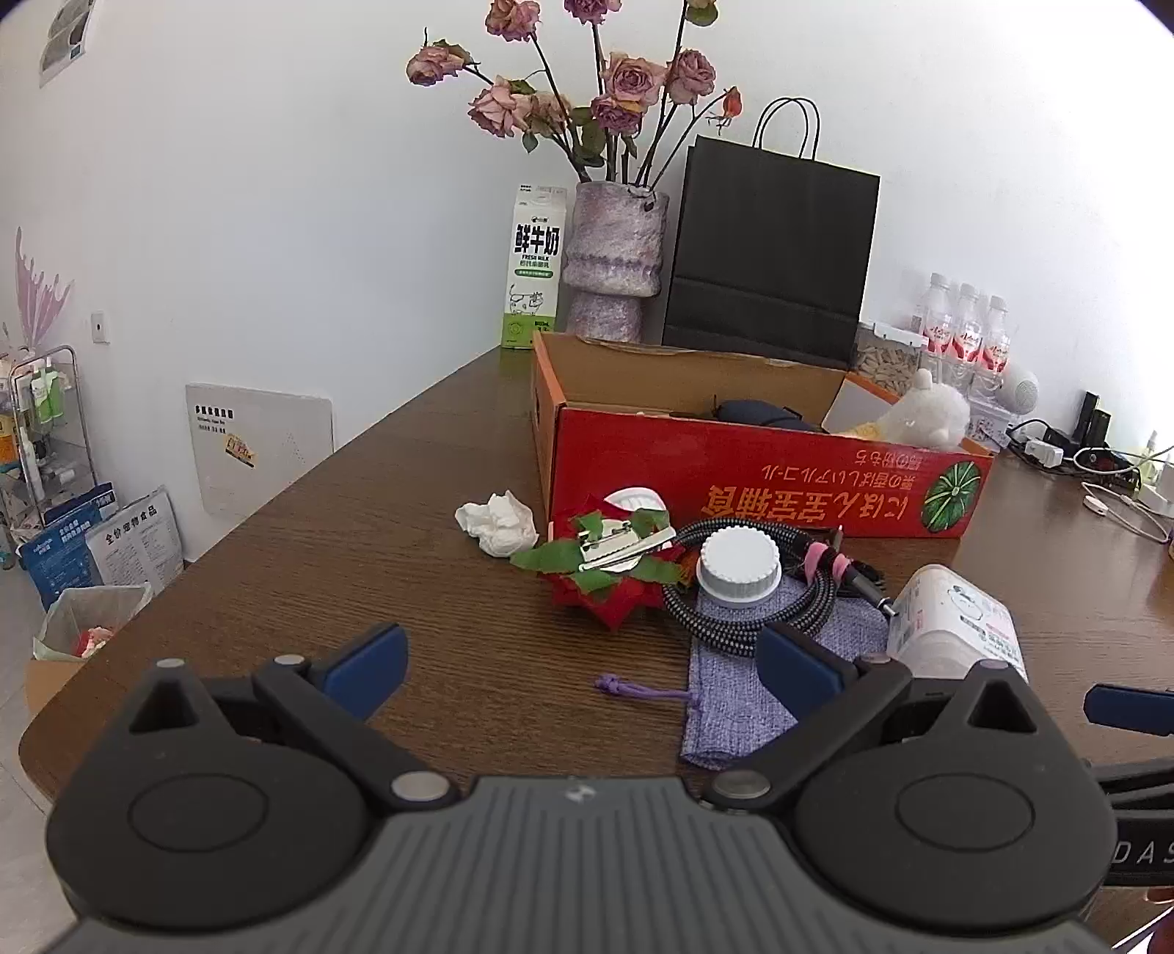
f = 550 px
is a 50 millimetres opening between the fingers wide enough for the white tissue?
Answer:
yep
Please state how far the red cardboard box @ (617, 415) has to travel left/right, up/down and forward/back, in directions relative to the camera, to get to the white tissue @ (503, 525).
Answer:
left 57 millimetres, then down 55 millimetres, then back 1 millimetre
